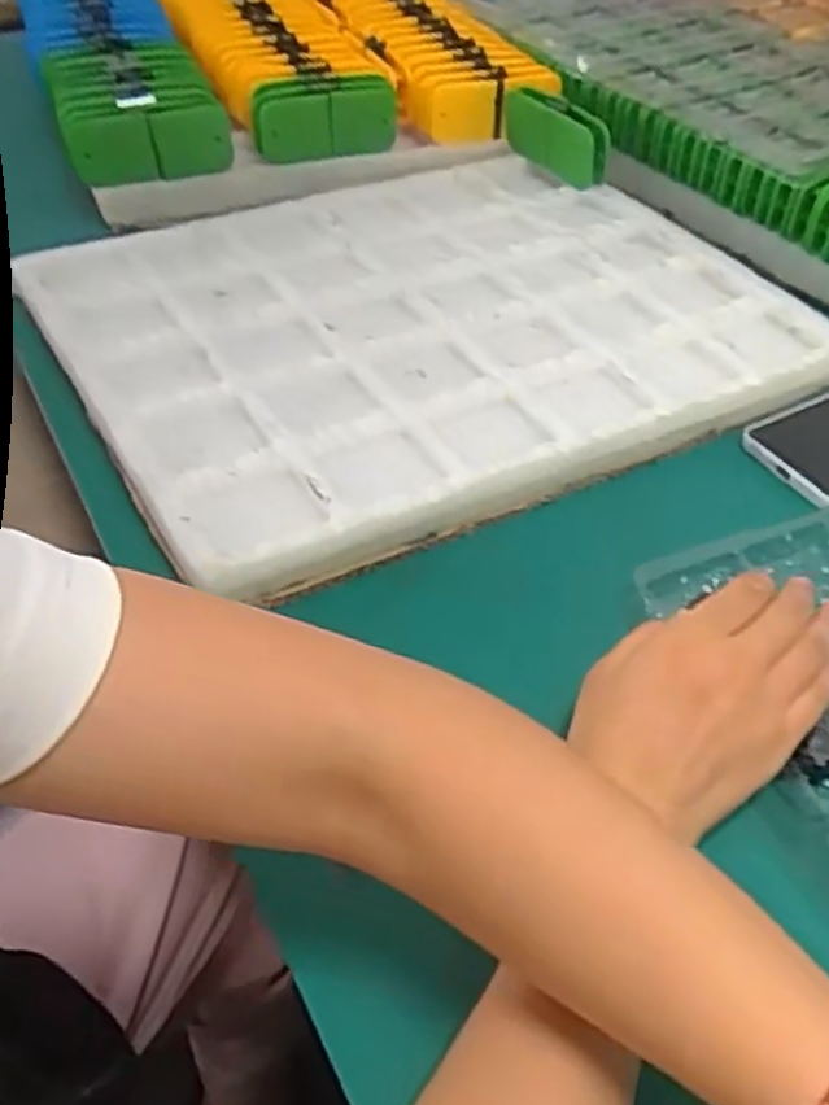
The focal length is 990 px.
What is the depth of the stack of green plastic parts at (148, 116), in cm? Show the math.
Opposite edges: (54, 117), (228, 117)
Actual size ~ 13.4 cm
Size in the image = 228 - 54 = 174 px
Distance = focal length * actual size / size in the image = 990 * 13.4 / 174 = 76.2 cm
